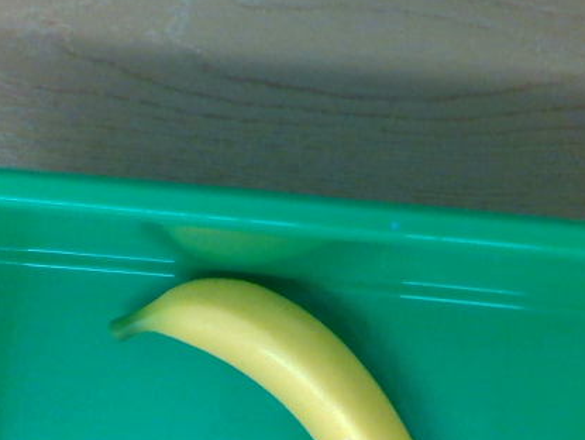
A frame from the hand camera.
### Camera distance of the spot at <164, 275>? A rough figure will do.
40 cm

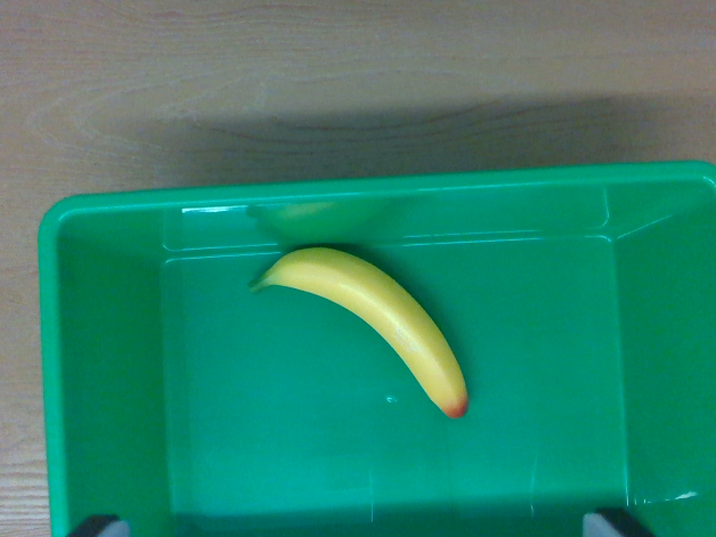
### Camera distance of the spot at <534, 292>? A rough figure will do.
53 cm

